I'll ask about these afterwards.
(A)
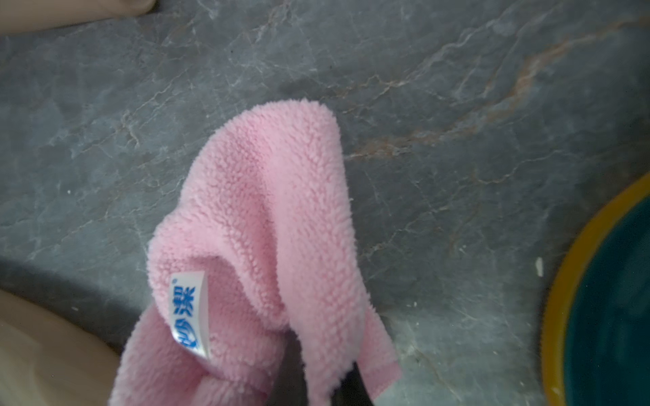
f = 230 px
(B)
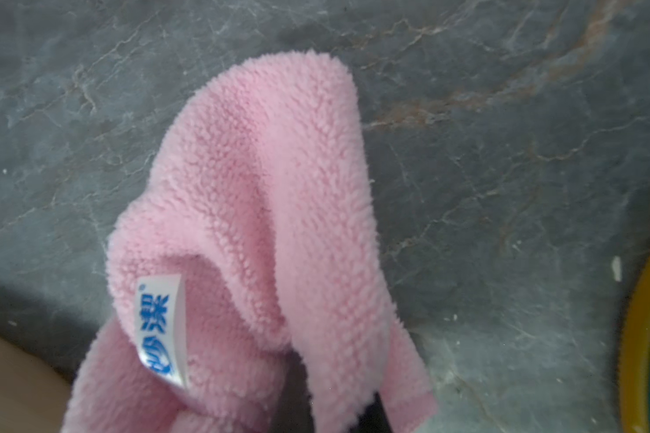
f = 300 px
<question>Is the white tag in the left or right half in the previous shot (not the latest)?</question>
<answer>left</answer>
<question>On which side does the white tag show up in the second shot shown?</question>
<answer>left</answer>
